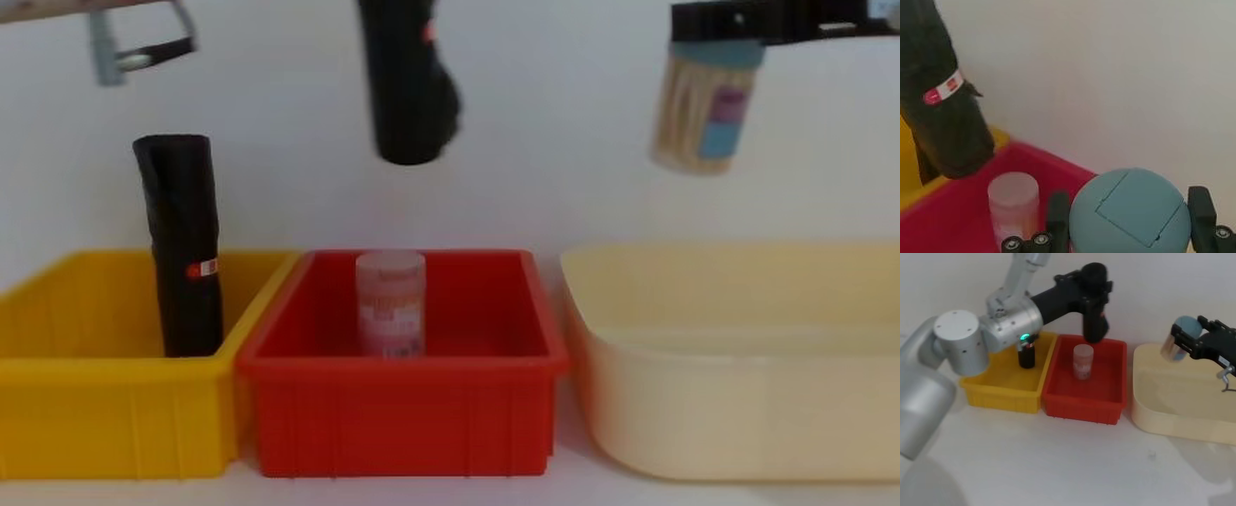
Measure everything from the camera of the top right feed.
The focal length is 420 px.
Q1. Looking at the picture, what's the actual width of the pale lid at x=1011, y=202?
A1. approximately 1.9 inches

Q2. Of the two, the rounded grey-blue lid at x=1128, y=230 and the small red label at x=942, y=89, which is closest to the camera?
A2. the rounded grey-blue lid

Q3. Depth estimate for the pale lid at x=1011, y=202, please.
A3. approximately 15.4 inches

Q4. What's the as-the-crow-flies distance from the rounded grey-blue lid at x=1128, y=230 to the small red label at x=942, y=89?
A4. approximately 6.2 inches

